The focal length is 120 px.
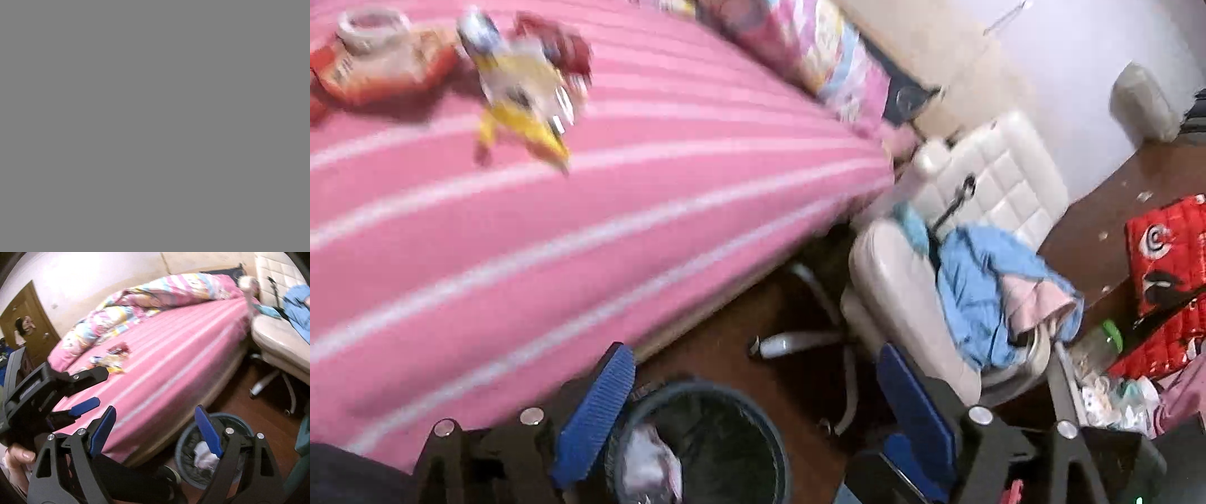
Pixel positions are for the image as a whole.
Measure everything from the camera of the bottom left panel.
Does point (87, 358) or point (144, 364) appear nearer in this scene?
point (144, 364)

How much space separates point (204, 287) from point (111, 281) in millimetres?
1597

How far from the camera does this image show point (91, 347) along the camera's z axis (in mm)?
790

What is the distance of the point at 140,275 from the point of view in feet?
5.183

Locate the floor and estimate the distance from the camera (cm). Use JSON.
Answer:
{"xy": [242, 407], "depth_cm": 59.1}

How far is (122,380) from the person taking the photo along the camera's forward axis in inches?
14.54

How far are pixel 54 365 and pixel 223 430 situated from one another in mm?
1013

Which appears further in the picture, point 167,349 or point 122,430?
point 167,349

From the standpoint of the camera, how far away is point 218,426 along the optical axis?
7.7 centimetres

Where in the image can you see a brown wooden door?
(25, 316)

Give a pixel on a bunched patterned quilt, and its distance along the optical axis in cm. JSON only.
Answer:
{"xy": [135, 302], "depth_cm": 74.6}

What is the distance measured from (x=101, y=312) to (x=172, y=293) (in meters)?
0.557

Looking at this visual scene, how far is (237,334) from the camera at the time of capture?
0.472m

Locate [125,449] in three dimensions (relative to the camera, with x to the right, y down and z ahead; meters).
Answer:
(-0.096, 0.234, 0.326)

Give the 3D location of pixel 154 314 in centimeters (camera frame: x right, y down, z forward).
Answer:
(-0.6, -45.8, 79.6)

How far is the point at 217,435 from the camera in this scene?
6.9 centimetres

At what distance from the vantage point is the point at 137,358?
1.373ft

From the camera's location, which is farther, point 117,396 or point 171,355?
point 171,355

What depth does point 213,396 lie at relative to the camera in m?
0.522

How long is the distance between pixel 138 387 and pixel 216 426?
0.955 feet
